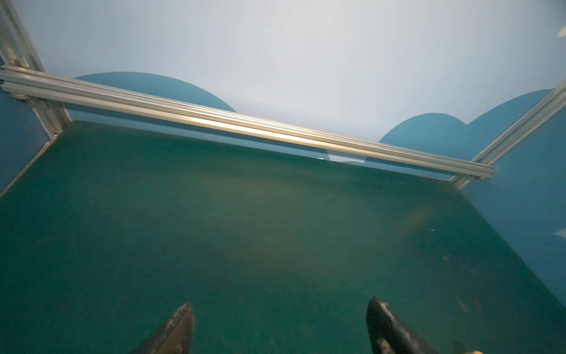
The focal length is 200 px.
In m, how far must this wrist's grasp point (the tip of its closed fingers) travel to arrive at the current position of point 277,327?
0.220

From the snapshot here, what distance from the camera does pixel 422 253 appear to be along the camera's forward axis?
0.455 m

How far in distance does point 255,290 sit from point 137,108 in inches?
14.25

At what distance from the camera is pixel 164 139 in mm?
435

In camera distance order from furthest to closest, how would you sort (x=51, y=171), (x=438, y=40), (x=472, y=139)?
(x=472, y=139) → (x=438, y=40) → (x=51, y=171)

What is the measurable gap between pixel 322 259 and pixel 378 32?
42.5 cm

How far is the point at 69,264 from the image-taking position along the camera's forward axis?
9.96 inches

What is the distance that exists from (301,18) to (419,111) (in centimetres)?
38.3

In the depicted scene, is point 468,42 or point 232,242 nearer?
point 232,242

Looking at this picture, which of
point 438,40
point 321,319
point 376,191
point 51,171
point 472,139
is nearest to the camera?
point 321,319

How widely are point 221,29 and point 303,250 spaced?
39.2 centimetres

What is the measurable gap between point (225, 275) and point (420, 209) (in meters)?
0.557

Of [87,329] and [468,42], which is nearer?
[87,329]

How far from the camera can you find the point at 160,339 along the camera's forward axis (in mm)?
69

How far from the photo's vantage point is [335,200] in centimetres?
47.6

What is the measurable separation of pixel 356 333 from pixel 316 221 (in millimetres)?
191

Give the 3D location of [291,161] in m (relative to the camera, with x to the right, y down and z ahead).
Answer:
(0.032, -0.081, 0.520)

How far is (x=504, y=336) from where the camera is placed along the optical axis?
383 millimetres

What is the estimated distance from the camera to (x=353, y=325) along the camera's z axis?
1.015 feet

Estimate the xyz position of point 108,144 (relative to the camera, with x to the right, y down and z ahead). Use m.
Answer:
(-0.332, -0.094, 0.386)

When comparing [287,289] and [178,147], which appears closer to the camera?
[287,289]

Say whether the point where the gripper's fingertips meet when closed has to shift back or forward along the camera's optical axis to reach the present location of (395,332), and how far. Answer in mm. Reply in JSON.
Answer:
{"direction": "back", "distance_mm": 23}

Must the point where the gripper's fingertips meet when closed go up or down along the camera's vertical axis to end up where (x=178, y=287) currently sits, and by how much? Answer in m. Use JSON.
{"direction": "down", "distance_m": 0.067}

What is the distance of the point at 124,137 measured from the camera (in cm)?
40.6

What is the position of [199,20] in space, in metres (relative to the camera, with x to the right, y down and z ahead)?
(-0.132, -0.272, 0.329)

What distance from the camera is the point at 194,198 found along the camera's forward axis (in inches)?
14.40

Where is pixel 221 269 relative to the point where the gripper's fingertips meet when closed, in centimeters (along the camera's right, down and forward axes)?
(-8.7, 5.4, 20.9)
